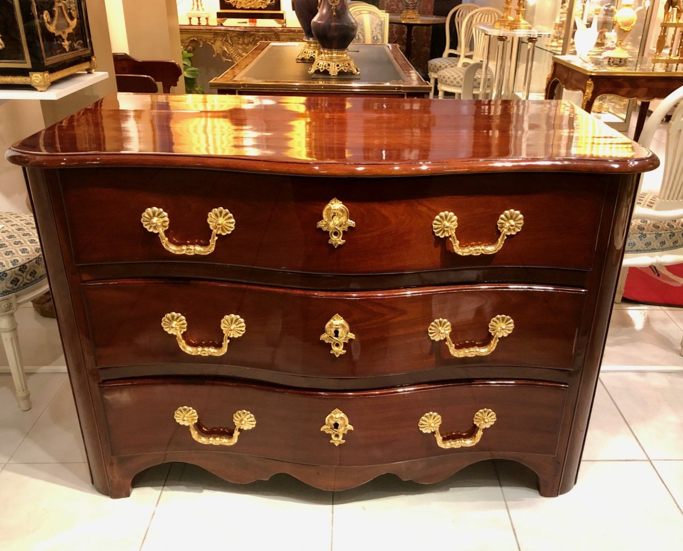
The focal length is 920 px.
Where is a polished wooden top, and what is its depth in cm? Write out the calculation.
Pixel: (331, 136)
Opposite edges: (20, 141), (656, 160)
Size in the image = sqrt((656 - 20)^2 + (160 - 141)^2) = 636 px
Real size ≈ 132.7 cm
Depth = focal length * real size / size in the image = 920 * 132.7 / 636 = 192.0 cm
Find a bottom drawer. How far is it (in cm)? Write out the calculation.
Pixel: (312, 409)
Opposite edges: (107, 419), (561, 419)
Size in the image = 561 - 107 = 454 px
Real size ≈ 102.1 cm
Depth = focal length * real size / size in the image = 920 * 102.1 / 454 = 206.9 cm
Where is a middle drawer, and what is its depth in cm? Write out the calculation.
Pixel: (332, 327)
Opposite edges: (89, 324), (577, 327)
Size in the image = sqrt((577 - 89)^2 + (327 - 324)^2) = 488 px
Real size ≈ 103.7 cm
Depth = focal length * real size / size in the image = 920 * 103.7 / 488 = 195.5 cm
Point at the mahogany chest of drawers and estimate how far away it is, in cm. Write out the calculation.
Pixel: (332, 280)
Opposite edges: (50, 280), (614, 285)
Size in the image = sqrt((614 - 50)^2 + (285 - 280)^2) = 564 px
Real size ≈ 118.9 cm
Depth = focal length * real size / size in the image = 920 * 118.9 / 564 = 194.0 cm
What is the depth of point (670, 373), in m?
2.748
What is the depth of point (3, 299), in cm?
234.4
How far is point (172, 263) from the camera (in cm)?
190.8
